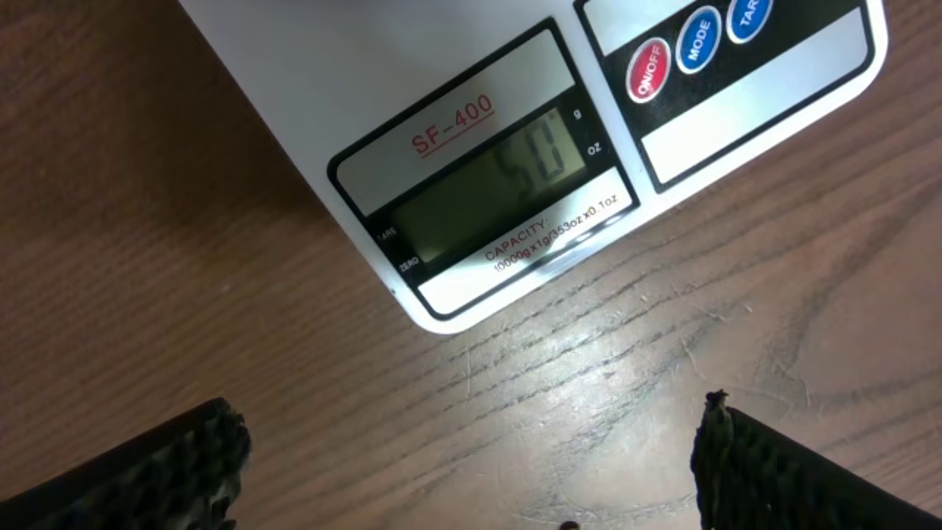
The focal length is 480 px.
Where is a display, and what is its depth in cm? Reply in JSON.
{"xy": [476, 200], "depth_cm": 13.1}
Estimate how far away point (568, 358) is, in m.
0.166
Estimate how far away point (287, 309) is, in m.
0.156
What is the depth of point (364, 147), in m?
0.122
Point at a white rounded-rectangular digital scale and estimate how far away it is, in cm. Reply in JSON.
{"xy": [495, 127], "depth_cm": 12.4}
